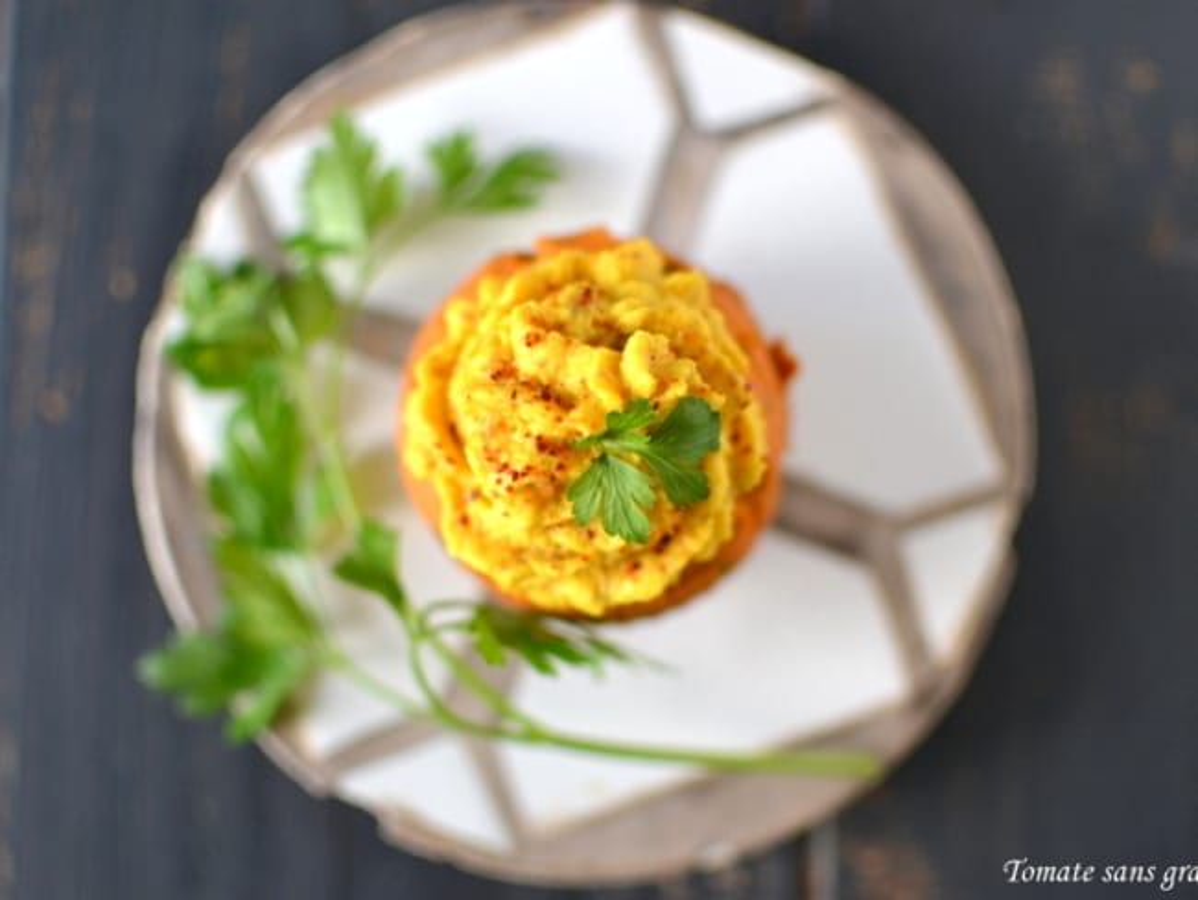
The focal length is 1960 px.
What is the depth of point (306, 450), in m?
0.41
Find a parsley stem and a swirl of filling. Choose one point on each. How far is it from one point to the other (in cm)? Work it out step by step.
Parsley stem: at (717, 760), depth ≈ 40.6 cm
Swirl of filling: at (563, 395), depth ≈ 33.5 cm
Difference in the image plane ≈ 8.0 cm
Depth difference = 40.6 - 33.5 = 7.1 cm
Straight-line distance = √(difference in the image plane² + depth difference²) = √(8.0² + 7.1²) = 10.7 cm
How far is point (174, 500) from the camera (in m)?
0.42
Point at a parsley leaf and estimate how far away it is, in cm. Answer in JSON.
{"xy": [260, 467], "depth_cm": 40.7}
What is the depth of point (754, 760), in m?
0.41
